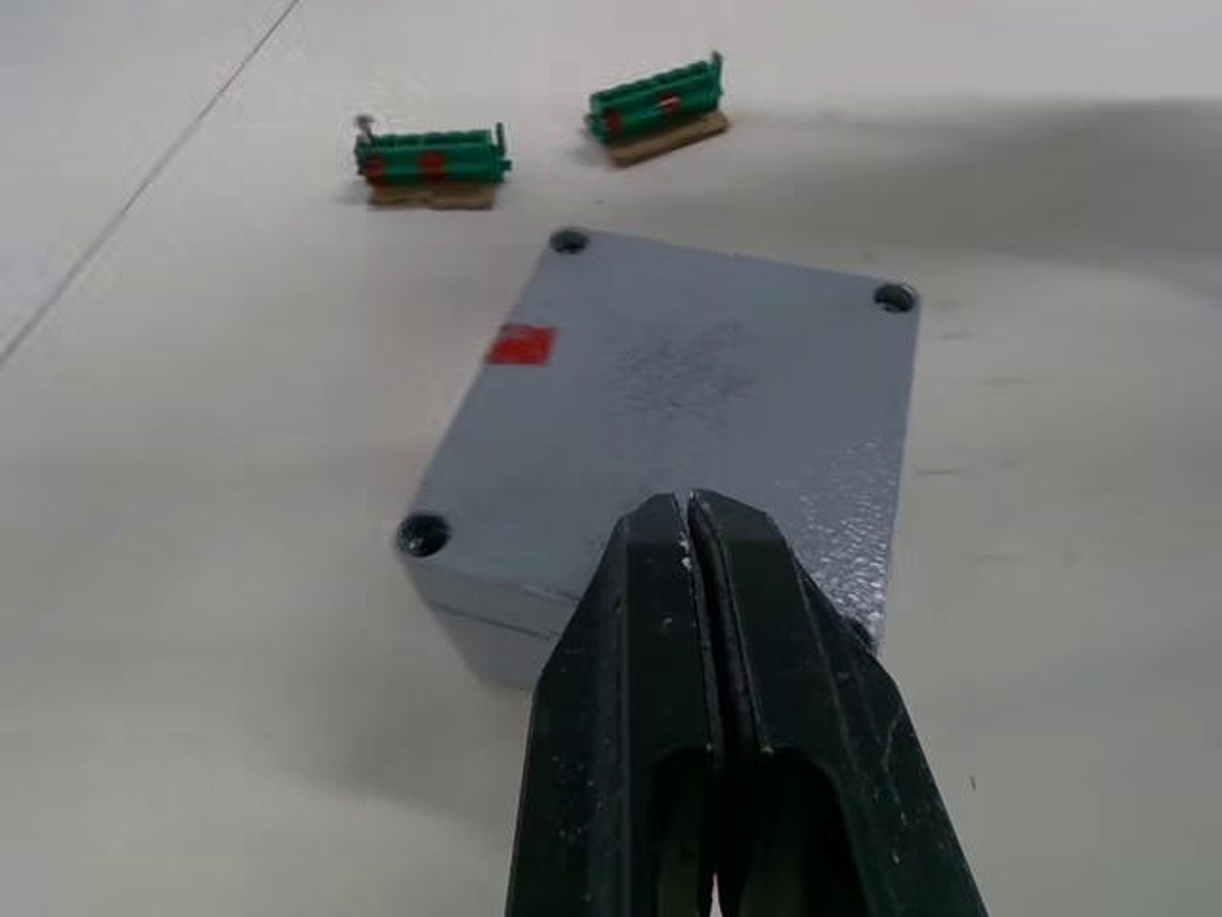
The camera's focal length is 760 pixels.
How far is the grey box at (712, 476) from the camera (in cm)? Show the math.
Actual size ≈ 6.9 cm
Edges: (442, 445), (895, 497)
Size in the image = √((895 − 442)² + (497 − 445)²) = 456 px
Distance from the camera = focal length × actual size ÷ size in the image = 760 × 6.9 ÷ 456 = 11.5 cm
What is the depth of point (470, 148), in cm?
21.8
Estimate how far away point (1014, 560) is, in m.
0.148
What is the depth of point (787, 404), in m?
0.120
